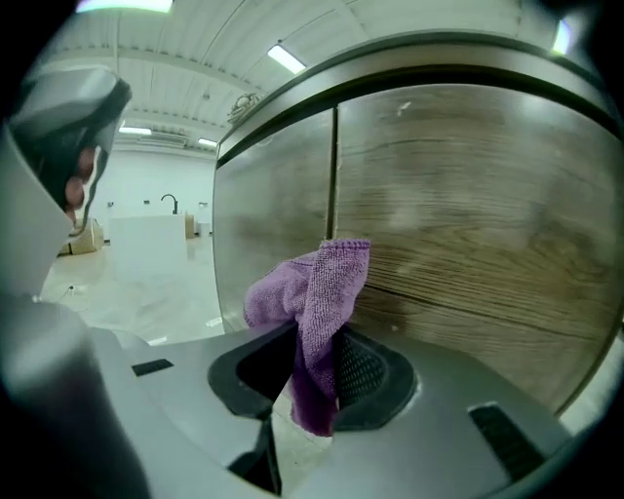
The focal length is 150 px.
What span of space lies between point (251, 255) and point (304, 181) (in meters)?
0.164

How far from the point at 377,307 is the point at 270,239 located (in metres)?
0.168

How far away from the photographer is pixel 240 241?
277 millimetres

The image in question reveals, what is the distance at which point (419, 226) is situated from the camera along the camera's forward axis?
104mm

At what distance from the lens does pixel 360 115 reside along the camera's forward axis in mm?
118

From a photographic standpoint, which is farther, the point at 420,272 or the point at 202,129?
the point at 202,129

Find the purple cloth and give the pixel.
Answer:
[315,284]

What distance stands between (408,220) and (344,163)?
0.084 m

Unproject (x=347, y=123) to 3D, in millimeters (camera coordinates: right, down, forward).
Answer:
(36, -133, 127)

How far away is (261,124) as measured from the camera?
0.207 m

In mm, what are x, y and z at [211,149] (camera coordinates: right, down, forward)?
(-3189, -3073, 3532)

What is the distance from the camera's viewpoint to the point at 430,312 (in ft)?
0.332

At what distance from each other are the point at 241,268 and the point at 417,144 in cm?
33.1

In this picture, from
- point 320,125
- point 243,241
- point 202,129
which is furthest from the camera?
point 202,129

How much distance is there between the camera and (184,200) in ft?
11.590

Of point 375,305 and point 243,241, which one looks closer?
point 375,305

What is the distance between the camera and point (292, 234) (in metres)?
0.188

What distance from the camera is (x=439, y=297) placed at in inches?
3.81
